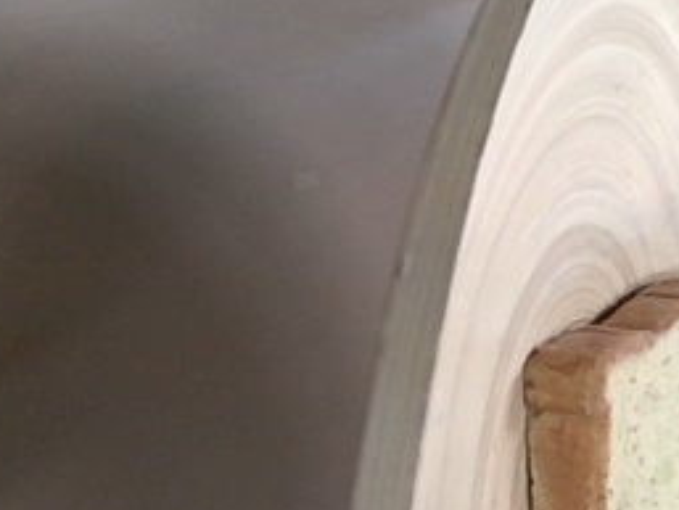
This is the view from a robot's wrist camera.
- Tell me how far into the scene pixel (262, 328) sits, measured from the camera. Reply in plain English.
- The estimated depth of pixel (262, 328) from the camera is 0.353 m.
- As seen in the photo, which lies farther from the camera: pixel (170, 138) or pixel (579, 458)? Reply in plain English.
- Of pixel (170, 138) and pixel (579, 458), the one farther from the camera is pixel (170, 138).
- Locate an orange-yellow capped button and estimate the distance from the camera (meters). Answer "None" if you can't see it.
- None
